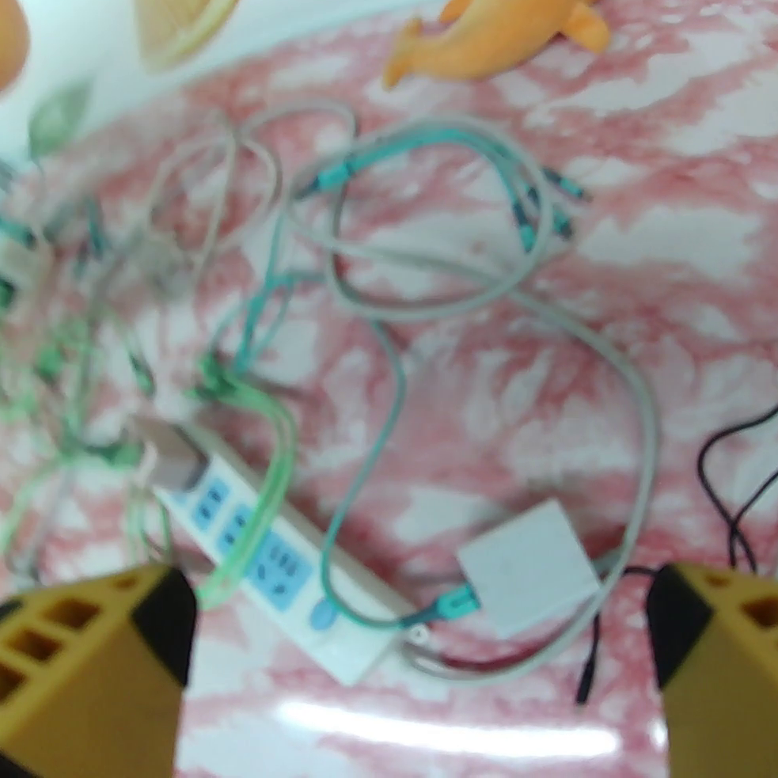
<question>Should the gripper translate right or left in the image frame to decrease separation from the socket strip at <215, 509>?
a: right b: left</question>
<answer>b: left</answer>
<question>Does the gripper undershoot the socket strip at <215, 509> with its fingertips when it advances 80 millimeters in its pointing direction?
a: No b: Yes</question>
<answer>b: Yes</answer>
